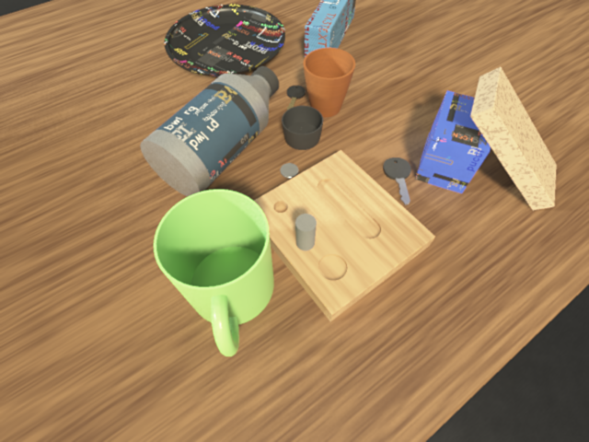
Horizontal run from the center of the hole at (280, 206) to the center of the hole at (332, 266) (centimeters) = 7 cm
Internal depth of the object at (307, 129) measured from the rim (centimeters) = 2 cm
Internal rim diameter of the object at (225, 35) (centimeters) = 15 cm
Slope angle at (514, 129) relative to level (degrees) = 43°
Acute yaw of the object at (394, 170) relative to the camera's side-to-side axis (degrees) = 87°
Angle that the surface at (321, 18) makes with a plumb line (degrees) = 90°
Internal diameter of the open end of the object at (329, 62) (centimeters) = 5 cm
